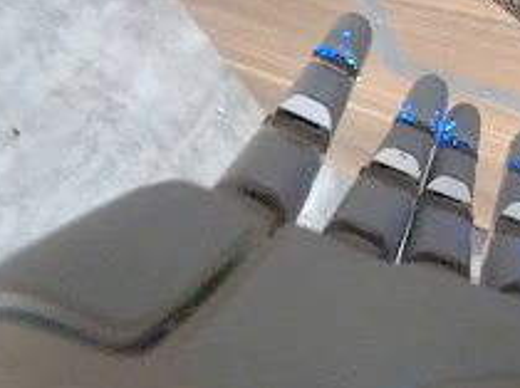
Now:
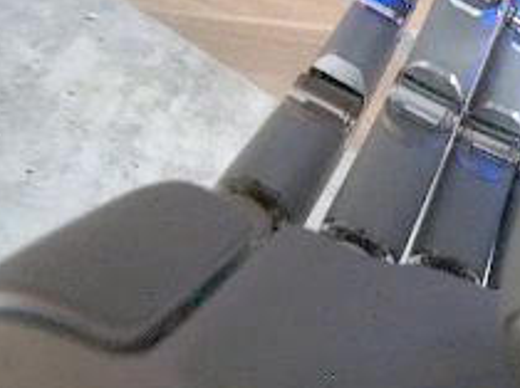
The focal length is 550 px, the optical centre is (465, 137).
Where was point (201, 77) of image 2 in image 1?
out of view
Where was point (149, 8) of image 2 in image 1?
out of view
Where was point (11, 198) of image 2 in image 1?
out of view
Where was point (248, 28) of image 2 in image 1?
out of view
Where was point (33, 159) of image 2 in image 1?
out of view
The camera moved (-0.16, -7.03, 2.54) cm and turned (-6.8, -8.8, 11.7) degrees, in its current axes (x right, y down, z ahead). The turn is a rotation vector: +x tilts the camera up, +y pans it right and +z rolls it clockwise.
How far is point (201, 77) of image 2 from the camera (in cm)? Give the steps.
In image 1: out of view, so can't triangulate
Depth by eye: about 44.6 cm
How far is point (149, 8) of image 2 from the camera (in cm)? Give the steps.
In image 1: out of view, so can't triangulate
Depth by eye: about 38.1 cm
